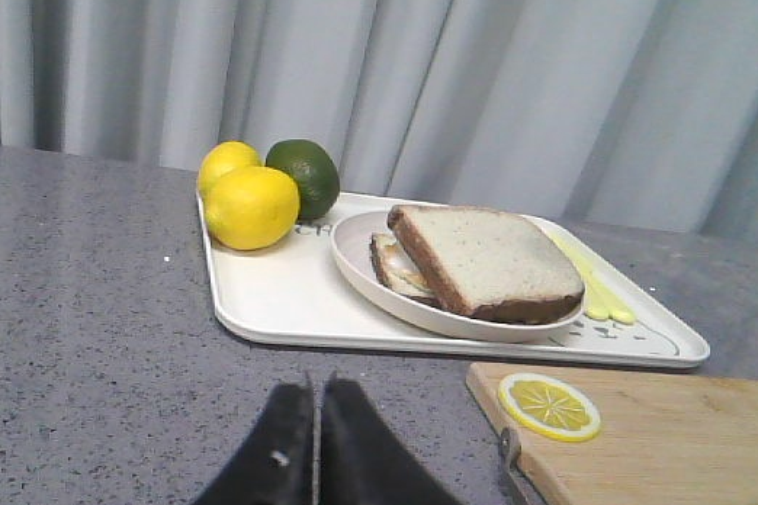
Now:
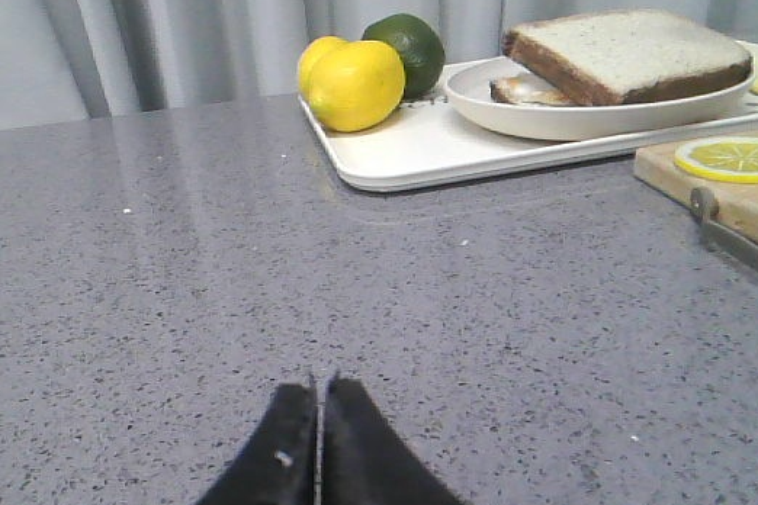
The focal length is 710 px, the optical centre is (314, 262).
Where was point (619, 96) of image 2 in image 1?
[469, 309]
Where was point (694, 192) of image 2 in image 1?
[505, 431]
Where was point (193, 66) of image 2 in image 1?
[100, 118]
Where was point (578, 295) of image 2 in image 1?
out of view
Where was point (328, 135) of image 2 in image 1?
[215, 249]
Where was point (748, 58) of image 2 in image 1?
[581, 290]
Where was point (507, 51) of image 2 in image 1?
[391, 224]
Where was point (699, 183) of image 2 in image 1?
[510, 423]
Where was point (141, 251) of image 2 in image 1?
out of view
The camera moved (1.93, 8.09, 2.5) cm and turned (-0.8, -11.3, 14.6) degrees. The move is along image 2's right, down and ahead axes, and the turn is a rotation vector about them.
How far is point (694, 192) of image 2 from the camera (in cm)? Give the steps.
Match in image 1: (505, 431)
Lens distortion: small
Without the rotation = (505, 431) rotated by (0.8, 11.3, -14.6) degrees = (703, 358)
Parallax in y = 358 − 192 = 166 px
Pixels from centre = 358 − 262 = 96 px
Depth = (focal length × move down − pixels from centre × move ahead) ÷ parallax = (710 × 8.09 − 96 × 2.5) ÷ 166 = (5743.9 − 240) ÷ 166 = 5503.9 ÷ 166 = 33.2 cm
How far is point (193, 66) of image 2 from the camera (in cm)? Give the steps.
Match in image 1: (100, 118)
Lens distortion: small
Without the rotation = (100, 118) rotated by (0.8, 11.3, -14.6) degrees = (215, 153)
Parallax in y = 153 − 66 = 87 px
Pixels from centre = 153 − 262 = -109 px
Depth = (focal length × move down − pixels from centre × move ahead) ÷ parallax = (710 × 8.09 − (-109) × 2.5) ÷ 87 = (5743.9 − (-272.5)) ÷ 87 = 6016.4 ÷ 87 = 69.2 cm
